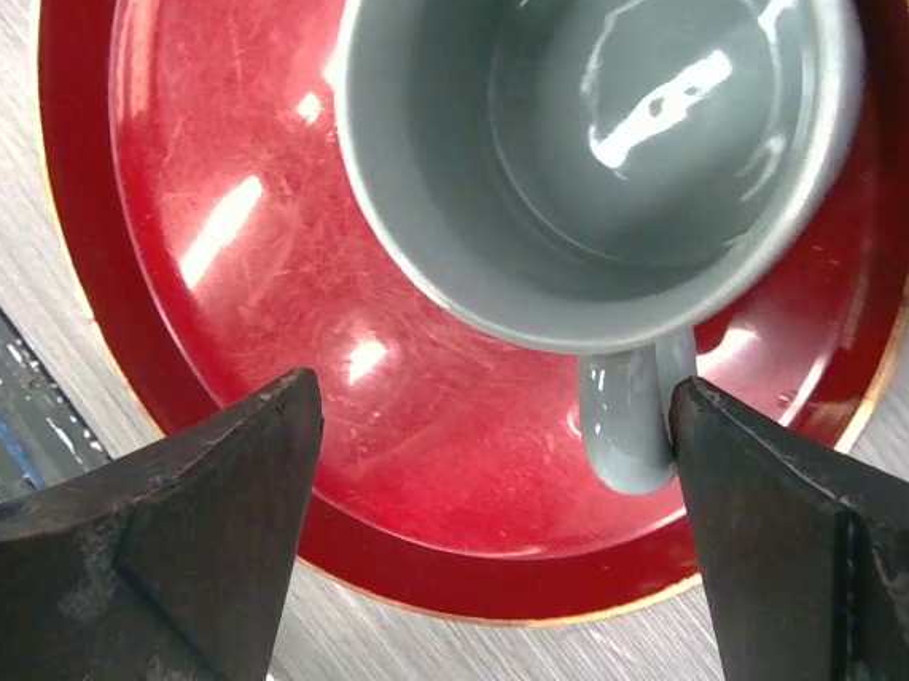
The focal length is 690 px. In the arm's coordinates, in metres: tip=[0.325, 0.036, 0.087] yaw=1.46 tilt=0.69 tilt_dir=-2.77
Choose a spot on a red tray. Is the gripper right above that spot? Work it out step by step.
Red tray: at (241, 282)
Where the gripper would land: (586, 301)
Gap right in the image ≈ -0.143 m
Gap up in the image ≈ -0.008 m (measured parallel to the ground, though from here the point appears above the landing spot)
Image right, in the arm's axes = (cos(yaw), sin(yaw)) = (cos(1.46), sin(1.46)) = (0.111, 0.994)
Image up, in the arm's axes = (-sin(yaw), cos(yaw)) = (-0.994, 0.111)
Move = gap right × image right + gap up × image up = -0.143 × (0.111, 0.994) + (-0.008) × (-0.994, 0.111) = (-0.008, -0.143) m
Goal = tip + move = (0.325, 0.036) + (-0.008, -0.143) = (0.317, -0.107) m
Length of the move = √((-0.008)² + (-0.143)²) = 0.143 m
Lined up (within 0.02 m)? 0.143 ≥ 0.02, so no
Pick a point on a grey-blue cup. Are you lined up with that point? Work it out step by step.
Grey-blue cup: at (602, 85)
Where the gripper would land: (586, 301)
Gap right in the image ≈ 0.008 m
Gap up in the image ≈ 0.064 m
Image right, in the arm's axes = (cos(yaw), sin(yaw)) = (cos(1.46), sin(1.46)) = (0.111, 0.994)
Image up, in the arm's axes = (-sin(yaw), cos(yaw)) = (-0.994, 0.111)
Move = gap right × image right + gap up × image up = 0.008 × (0.111, 0.994) + 0.064 × (-0.994, 0.111) = (-0.063, 0.015) m
Goal = tip + move = (0.325, 0.036) + (-0.063, 0.015) = (0.262, 0.051) m
Length of the move = √((-0.063)² + 0.015²) = 0.065 m
Lined up (within 0.02 m)? 0.065 ≥ 0.02, so no
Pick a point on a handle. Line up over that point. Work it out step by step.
Handle: at (626, 379)
Where the gripper would land: (586, 301)
Gap right in the image ≈ 0.027 m
Gap up in the image ≈ 0.003 m
Image right, in the arm's axes = (cos(yaw), sin(yaw)) = (cos(1.46), sin(1.46)) = (0.111, 0.994)
Image up, in the arm's axes = (-sin(yaw), cos(yaw)) = (-0.994, 0.111)
Move = gap right × image right + gap up × image up = 0.027 × (0.111, 0.994) + 0.003 × (-0.994, 0.111) = (0.000, 0.027) m
Goal = tip + move = (0.325, 0.036) + (0.000, 0.027) = (0.325, 0.063) m
Length of the move = √(0.000² + 0.027²) = 0.027 m
Lined up before the move (within 0.02 m)? 0.027 ≥ 0.02, so no
